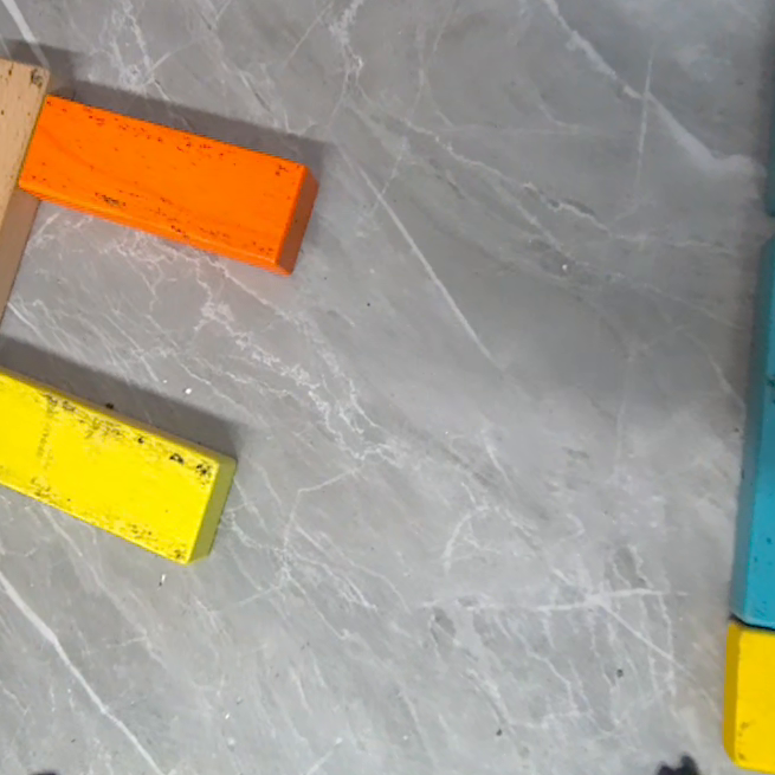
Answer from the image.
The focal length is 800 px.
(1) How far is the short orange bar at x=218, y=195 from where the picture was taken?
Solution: 9 inches
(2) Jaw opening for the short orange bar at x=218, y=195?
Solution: 1 inch
